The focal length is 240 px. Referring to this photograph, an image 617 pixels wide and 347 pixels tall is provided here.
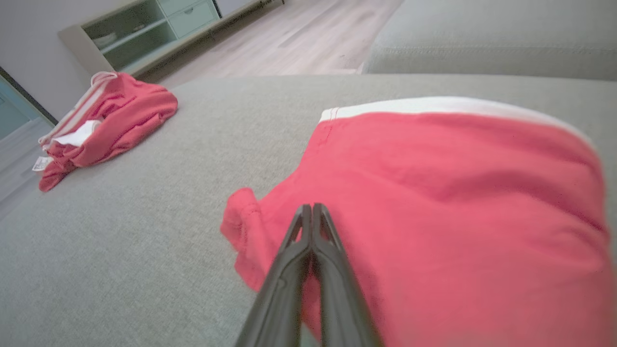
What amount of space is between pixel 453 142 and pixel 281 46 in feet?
6.09

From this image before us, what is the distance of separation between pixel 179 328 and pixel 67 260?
17.1 cm

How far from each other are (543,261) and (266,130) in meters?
0.24

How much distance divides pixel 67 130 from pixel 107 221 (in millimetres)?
203

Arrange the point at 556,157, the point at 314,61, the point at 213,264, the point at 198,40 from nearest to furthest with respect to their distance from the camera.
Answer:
1. the point at 556,157
2. the point at 213,264
3. the point at 314,61
4. the point at 198,40

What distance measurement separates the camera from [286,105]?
288 mm

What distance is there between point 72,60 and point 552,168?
2494 mm

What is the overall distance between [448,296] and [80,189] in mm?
403

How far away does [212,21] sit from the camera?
198.6cm

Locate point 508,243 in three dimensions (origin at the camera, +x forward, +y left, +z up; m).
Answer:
(0.081, -0.070, -0.018)

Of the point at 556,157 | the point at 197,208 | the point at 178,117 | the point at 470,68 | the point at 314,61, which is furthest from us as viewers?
the point at 314,61

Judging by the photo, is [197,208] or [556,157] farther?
[197,208]

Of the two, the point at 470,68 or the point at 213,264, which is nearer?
the point at 213,264

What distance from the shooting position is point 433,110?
14.3 centimetres

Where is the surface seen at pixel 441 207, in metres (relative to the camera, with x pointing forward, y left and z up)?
(0.097, -0.055, -0.006)

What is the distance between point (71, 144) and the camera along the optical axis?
0.997 feet

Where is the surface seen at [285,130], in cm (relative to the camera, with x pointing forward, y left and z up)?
(24.9, 2.5, 6.5)

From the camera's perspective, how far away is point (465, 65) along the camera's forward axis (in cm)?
39.0

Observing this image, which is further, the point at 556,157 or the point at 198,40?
the point at 198,40

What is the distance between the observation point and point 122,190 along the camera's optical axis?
0.857ft

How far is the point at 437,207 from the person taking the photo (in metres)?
0.10

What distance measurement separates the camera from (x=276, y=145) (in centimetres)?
23.5

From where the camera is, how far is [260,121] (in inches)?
10.84
